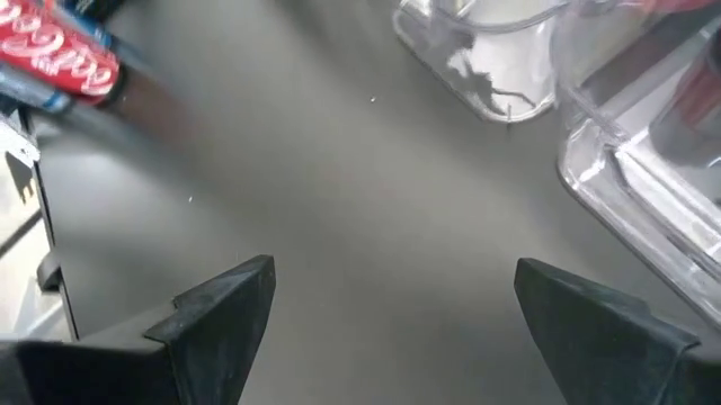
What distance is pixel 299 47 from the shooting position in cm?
32.2

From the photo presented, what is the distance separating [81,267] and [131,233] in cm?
6.8

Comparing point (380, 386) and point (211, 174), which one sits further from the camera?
point (211, 174)

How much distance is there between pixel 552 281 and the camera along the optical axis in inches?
3.50

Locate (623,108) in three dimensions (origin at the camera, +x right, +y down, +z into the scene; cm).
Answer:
(15.2, -5.6, 21.1)

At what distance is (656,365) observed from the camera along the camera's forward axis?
6.2 centimetres

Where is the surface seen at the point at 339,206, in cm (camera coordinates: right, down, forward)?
(-1.6, 0.1, 26.5)

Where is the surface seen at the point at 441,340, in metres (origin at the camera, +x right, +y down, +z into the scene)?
(0.047, 0.080, 0.217)

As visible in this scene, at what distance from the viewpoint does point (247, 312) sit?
0.283ft

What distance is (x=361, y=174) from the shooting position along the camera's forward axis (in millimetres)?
266

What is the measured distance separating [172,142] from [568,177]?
0.34m

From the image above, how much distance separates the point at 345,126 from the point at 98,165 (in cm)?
28.9

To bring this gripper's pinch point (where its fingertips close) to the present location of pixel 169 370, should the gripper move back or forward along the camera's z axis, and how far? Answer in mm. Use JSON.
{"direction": "back", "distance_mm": 51}

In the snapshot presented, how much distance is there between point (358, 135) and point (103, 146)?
0.30 meters

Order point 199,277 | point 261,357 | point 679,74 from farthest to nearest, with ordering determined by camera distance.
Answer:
point 199,277 > point 261,357 > point 679,74

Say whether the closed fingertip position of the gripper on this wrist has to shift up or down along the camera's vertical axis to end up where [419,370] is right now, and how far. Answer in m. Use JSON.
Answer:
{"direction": "down", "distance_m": 0.080}

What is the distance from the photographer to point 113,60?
410 mm

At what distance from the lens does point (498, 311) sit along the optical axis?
20.9 centimetres

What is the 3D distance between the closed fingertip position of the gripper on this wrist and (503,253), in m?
0.13

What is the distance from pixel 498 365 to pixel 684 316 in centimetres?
9.2

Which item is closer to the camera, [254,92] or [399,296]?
[399,296]

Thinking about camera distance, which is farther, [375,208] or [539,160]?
[375,208]

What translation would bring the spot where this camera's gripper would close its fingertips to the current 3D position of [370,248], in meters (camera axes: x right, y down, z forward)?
(-0.005, 0.011, 0.139)

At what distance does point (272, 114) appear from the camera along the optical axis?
1.029 ft

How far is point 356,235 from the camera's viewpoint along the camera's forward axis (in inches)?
10.02

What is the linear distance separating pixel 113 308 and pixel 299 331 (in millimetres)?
192

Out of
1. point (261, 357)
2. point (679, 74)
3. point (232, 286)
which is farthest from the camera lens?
point (261, 357)
